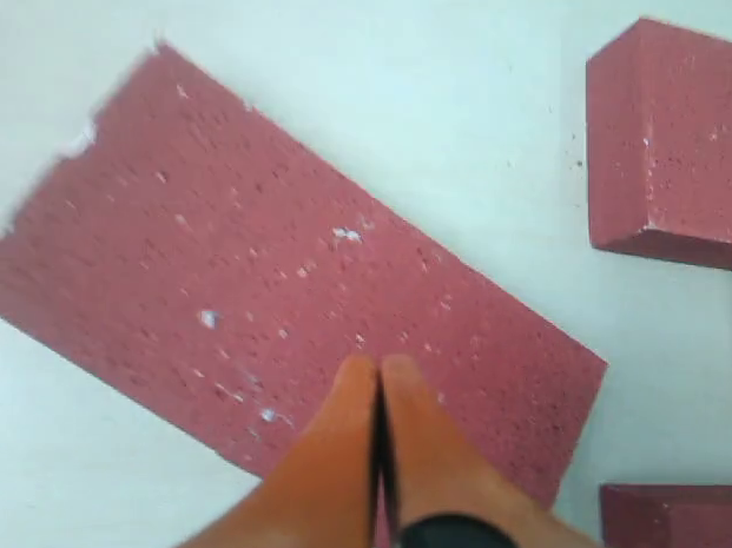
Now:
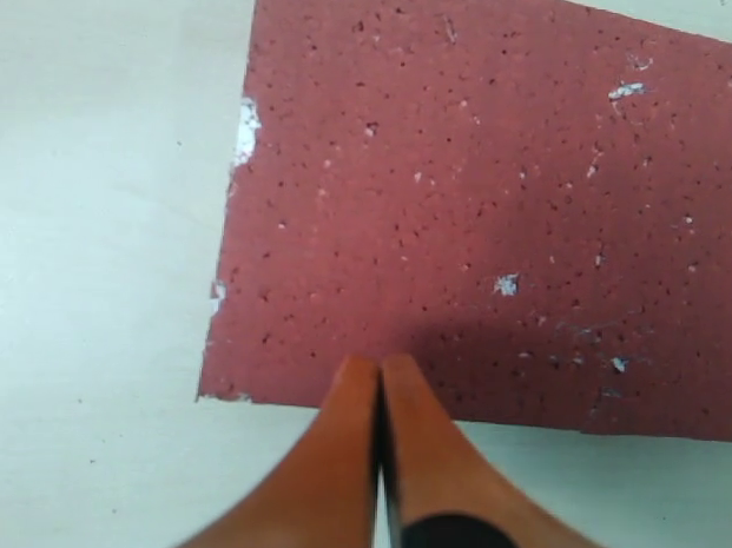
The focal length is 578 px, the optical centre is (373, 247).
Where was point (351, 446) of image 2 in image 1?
on the gripper
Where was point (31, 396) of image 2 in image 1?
out of view
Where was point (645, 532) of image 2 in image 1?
out of view
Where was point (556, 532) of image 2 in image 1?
on the gripper
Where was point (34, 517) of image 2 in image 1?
out of view
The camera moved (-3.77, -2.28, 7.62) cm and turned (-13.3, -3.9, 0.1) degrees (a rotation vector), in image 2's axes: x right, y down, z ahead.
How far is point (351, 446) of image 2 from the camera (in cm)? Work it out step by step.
In image 1: it moves with the camera, so can't triangulate
Depth ≈ 8.2 cm
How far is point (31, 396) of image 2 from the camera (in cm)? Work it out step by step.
In image 1: out of view, so can't triangulate
Depth ≈ 17.8 cm
